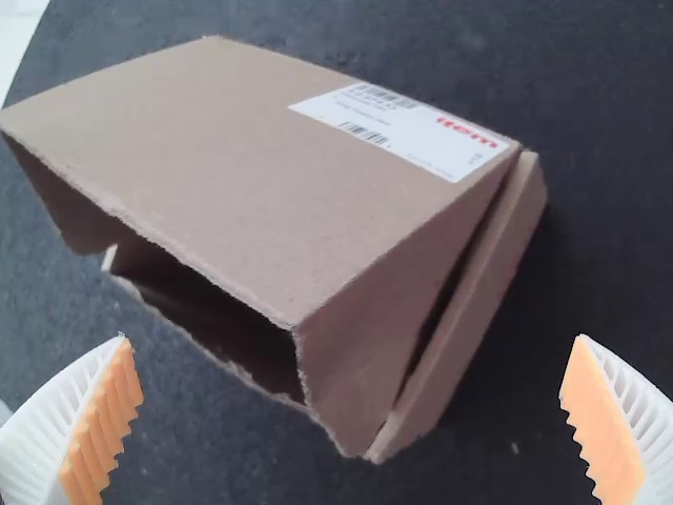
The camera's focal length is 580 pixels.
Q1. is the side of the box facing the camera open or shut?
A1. it's open

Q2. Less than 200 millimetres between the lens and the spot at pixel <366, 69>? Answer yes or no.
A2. no

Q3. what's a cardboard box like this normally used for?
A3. it's normally used for storing or shipping things.

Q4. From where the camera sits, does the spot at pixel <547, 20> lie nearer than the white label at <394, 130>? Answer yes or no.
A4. no

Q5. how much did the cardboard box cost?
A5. can't tell from the photo

